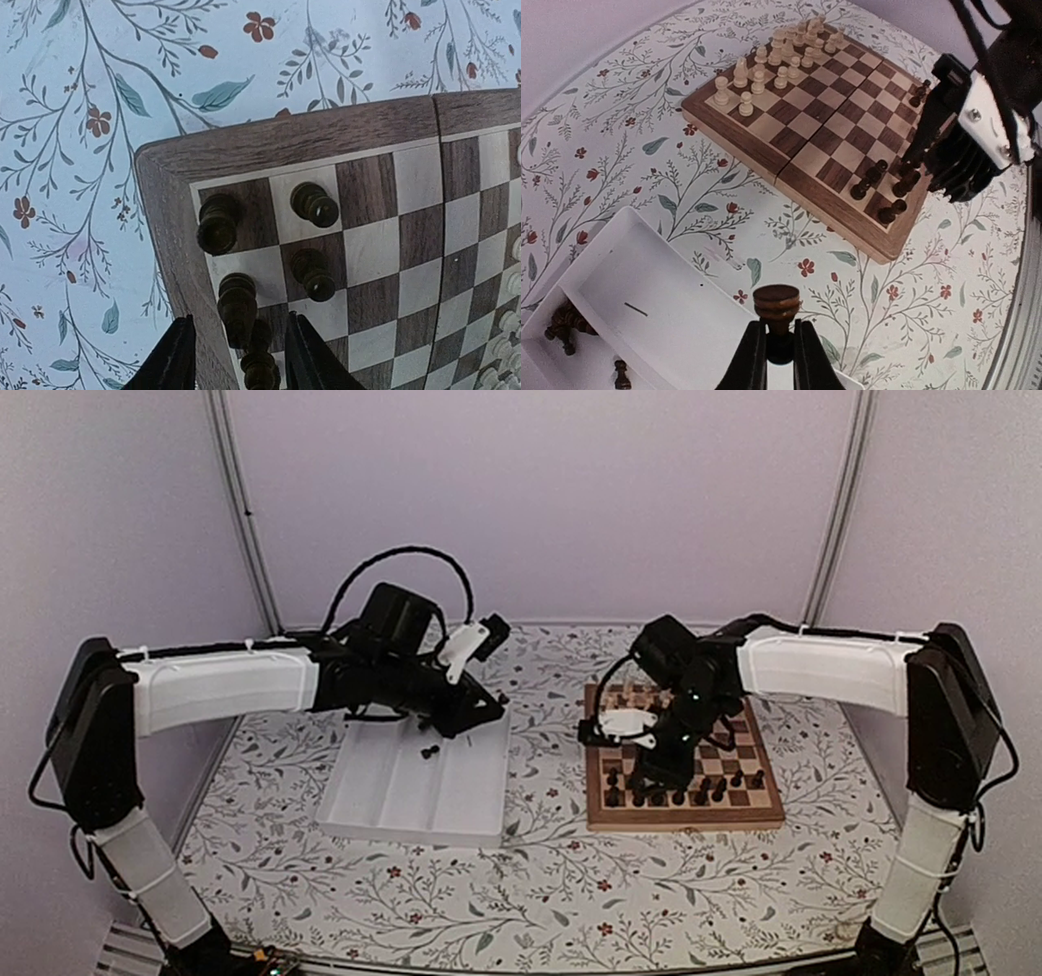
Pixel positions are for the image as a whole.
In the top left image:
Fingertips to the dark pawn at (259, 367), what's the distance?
approx. 1.3 inches
